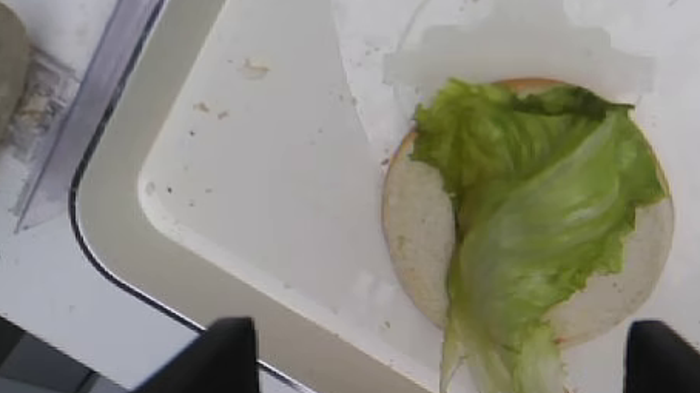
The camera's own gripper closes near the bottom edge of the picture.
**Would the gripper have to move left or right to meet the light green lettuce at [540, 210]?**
Right

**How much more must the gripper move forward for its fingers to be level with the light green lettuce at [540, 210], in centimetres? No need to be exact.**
10 centimetres

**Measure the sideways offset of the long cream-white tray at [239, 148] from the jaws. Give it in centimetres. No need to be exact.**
7 centimetres left

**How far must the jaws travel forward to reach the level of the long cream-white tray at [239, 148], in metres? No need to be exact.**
0.14 metres

